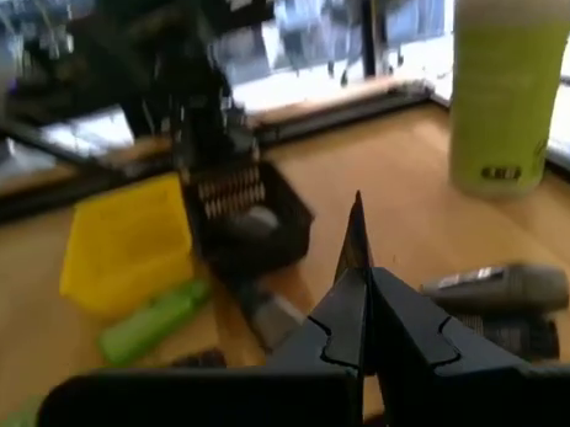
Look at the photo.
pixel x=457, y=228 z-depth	39.5 centimetres
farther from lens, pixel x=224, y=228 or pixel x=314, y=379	pixel x=224, y=228
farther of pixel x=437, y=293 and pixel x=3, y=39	pixel x=3, y=39
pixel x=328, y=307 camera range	7.8 centimetres
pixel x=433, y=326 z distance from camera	6.7 centimetres
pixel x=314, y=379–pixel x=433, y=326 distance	4.1 centimetres
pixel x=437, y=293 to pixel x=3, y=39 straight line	356.1 centimetres
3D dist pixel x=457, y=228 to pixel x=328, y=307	36.0 centimetres
